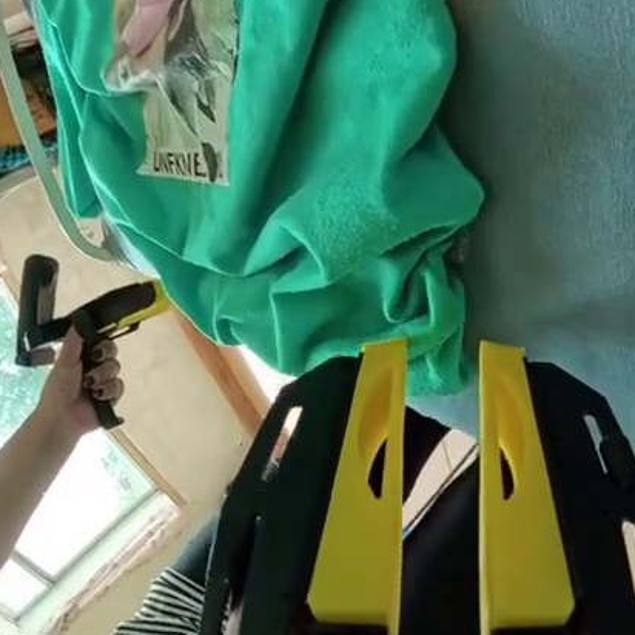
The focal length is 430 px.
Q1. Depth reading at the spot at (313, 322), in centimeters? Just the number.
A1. 25.3

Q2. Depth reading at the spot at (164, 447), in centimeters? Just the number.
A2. 370.0

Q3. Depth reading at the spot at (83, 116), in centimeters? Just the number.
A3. 45.0

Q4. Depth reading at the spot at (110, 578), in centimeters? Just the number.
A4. 338.6

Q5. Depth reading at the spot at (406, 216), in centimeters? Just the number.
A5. 16.6

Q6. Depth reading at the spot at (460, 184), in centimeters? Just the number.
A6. 16.3

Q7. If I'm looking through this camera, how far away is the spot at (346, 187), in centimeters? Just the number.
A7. 17.8

